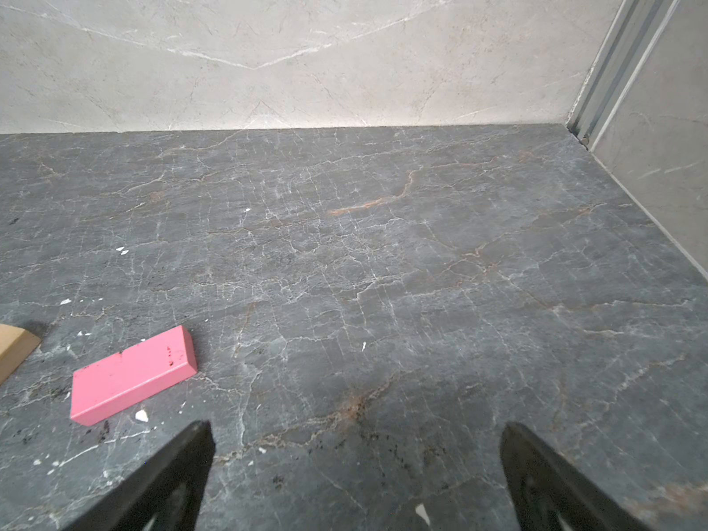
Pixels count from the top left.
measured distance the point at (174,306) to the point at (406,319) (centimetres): 16.7
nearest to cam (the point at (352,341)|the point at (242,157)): point at (352,341)
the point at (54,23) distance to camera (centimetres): 35.5
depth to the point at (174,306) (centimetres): 21.9
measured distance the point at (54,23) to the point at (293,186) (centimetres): 34.6
